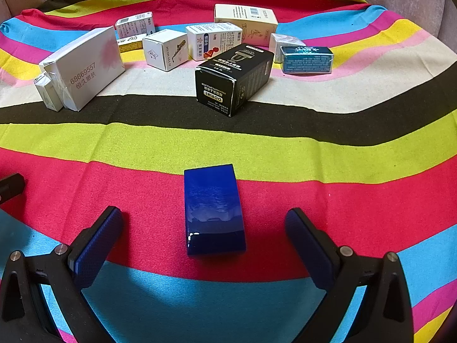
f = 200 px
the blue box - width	3 centimetres
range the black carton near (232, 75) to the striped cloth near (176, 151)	7 centimetres
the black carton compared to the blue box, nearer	The blue box
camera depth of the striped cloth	14 centimetres
